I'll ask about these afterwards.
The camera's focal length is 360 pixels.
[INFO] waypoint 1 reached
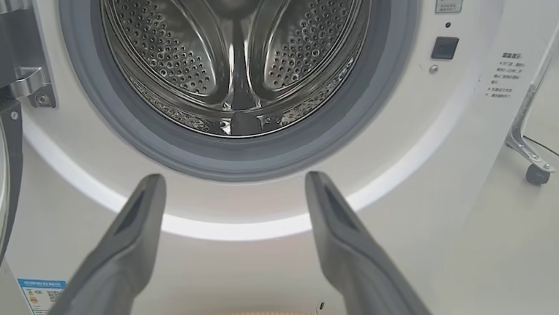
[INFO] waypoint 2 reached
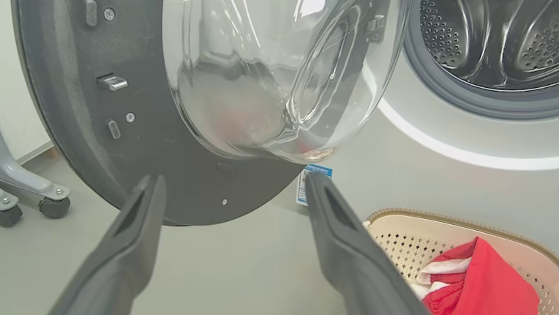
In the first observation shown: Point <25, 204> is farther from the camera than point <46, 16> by 84 mm.
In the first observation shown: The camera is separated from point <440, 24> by 332 mm.
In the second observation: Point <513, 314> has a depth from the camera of 453 mm.
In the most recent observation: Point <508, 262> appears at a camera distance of 542 mm.
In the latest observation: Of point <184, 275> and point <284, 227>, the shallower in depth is point <184, 275>.
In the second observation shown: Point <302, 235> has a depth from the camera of 696 mm.
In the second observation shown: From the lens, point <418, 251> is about 609 mm away.
